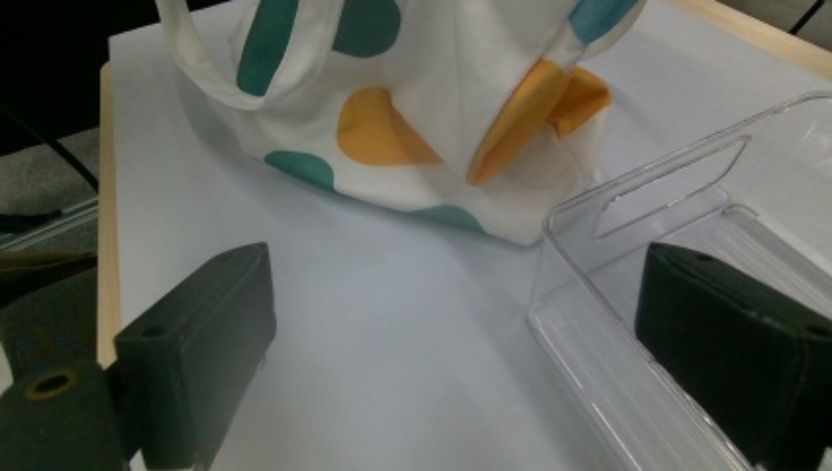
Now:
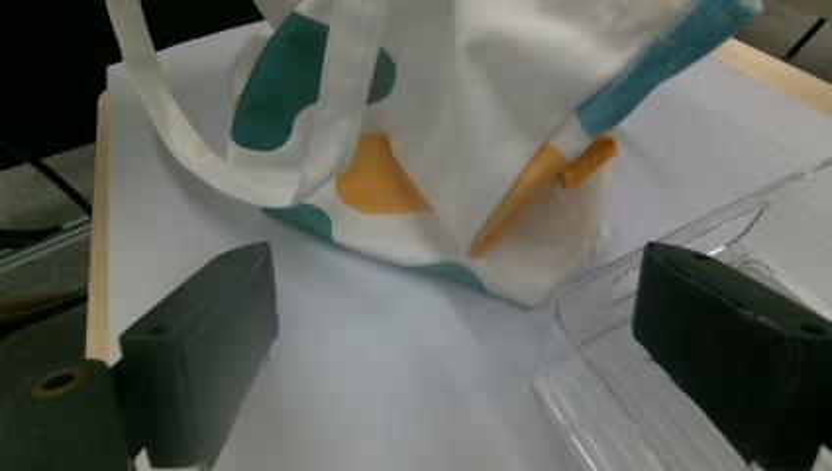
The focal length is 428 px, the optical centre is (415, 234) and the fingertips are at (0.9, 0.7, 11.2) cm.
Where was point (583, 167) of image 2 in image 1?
[576, 117]
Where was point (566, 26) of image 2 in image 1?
out of view
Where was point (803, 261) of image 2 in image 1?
[785, 204]
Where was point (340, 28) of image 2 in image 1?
out of view
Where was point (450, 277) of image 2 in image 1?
[448, 222]
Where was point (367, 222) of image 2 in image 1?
[369, 173]
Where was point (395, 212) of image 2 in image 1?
[396, 164]
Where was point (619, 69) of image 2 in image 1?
out of view
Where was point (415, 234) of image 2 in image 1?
[415, 182]
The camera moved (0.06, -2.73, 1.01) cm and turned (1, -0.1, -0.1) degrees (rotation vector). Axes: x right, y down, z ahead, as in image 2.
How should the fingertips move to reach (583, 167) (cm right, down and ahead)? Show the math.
In image 1: (576, 117)
Lens distortion: small
Corrected for the turn = (576, 117) rotated by (-1, 0.1, 0.1) degrees = (576, 125)
Disparity in y = 125 - 167 = -42 px
Pixels from centre = 125 - 234 = -109 px
Depth = (focal length * move down - pixels from centre * move ahead) / disparity = (428 * (-2.73) - (-109) * 1.01) / (-42) = (-1168.44 - (-110.09)) / (-42) = -1058.35 / (-42) = 25.2 cm
Right of the camera = (x - centre x) * depth / focal length = (583 - 415) * 25.2 / 428 = 9.9 cm
Down from the camera = (y - centre y) * depth / focal length = (167 - 234) * 25.2 / 428 = -3.9 cm
From the fingertips = (right, down, depth) - fingertips = (9.9, -3.9, 25.2) - (0.9, 0.7, 11.2) = (9.0, -4.6, 14.0) cm
Between the fingers? no
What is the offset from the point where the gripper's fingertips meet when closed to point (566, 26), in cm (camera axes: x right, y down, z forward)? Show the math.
In image 1: out of view, so can't triangulate
Depth ~ 12.7 cm
Right of the camera = (x - centre x) * depth / focal length = (566 - 415) * 12.7 / 428 = 4.5 cm
Down from the camera = (y - centre y) * depth / focal length = (26 - 234) * 12.7 / 428 = -6.2 cm
From the fingertips = (right, down, depth) - fingertips = (4.5, -6.2, 12.7) - (0.9, 0.7, 11.2) = (3.6, -6.9, 1.5) cm
Between the fingers? no
